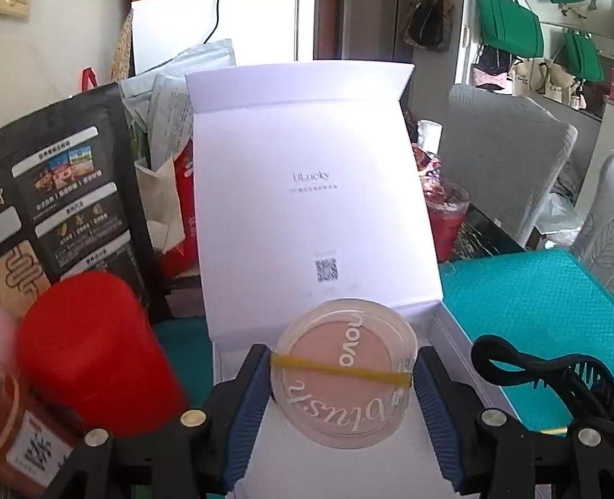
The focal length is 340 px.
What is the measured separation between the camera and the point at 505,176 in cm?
73.9

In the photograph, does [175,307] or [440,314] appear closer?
[440,314]

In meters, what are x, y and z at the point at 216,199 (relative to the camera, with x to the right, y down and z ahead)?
(-0.083, -0.046, 0.303)

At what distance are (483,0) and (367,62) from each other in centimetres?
176.0

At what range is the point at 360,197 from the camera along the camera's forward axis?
319 mm

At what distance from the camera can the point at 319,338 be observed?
11.5cm

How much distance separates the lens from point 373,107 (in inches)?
13.36

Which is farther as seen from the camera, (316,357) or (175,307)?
(175,307)

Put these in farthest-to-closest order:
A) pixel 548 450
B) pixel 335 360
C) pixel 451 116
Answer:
pixel 451 116, pixel 335 360, pixel 548 450

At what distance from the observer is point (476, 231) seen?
1.752 feet

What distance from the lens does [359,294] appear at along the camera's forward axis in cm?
30.3

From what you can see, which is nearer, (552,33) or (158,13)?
(158,13)

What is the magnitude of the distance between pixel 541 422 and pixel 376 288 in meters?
0.220

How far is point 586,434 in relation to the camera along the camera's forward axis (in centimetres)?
5.3

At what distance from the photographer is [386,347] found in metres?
0.113

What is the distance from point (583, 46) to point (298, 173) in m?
2.506

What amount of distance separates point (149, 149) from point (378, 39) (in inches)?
114.13

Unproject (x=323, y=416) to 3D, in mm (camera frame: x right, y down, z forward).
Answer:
(4, 54, 101)

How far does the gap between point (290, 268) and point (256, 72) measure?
0.186 metres

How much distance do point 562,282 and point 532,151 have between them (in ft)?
1.431

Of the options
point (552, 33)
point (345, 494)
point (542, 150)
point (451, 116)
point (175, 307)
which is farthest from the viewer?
point (552, 33)

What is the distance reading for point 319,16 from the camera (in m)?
3.144

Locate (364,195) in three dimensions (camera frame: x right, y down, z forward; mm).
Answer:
(54, -52, 320)
